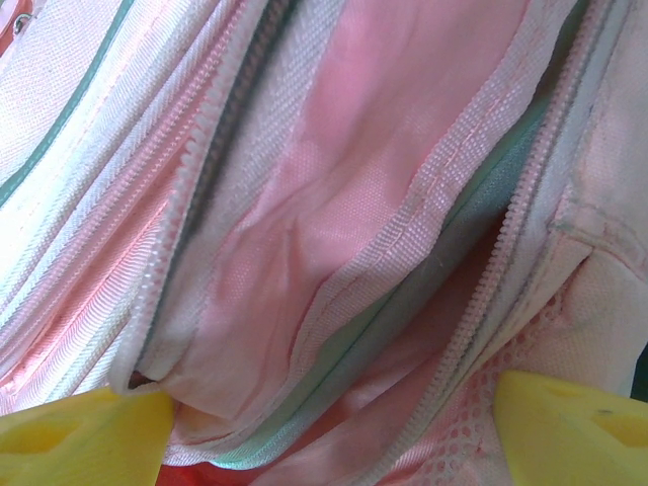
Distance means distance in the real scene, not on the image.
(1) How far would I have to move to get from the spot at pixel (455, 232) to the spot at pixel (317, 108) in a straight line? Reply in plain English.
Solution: Approximately 0.045m.
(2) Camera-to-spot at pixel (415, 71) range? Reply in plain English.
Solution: 0.091m from the camera.
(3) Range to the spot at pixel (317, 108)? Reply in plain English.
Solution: Looks like 0.092m.
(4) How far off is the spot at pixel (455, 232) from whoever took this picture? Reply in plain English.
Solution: Somewhere near 0.099m.
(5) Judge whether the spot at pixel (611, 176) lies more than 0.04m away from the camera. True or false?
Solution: true
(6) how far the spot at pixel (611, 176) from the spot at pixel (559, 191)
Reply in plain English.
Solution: Close to 0.013m.
